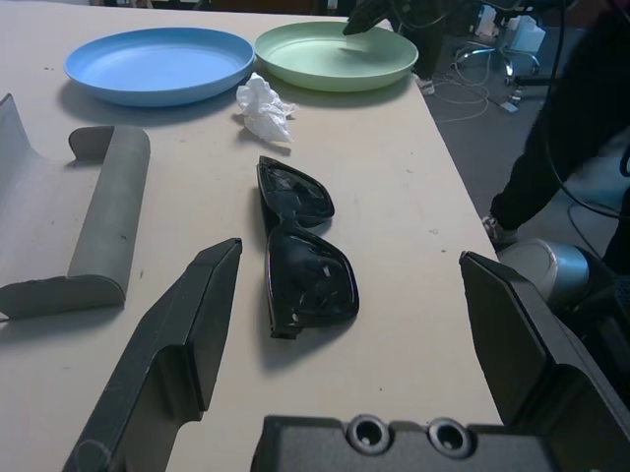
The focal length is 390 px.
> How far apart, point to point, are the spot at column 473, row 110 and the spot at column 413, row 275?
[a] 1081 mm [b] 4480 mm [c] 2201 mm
c
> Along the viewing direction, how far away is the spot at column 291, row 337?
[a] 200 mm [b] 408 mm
a
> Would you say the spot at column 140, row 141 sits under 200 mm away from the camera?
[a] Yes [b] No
b
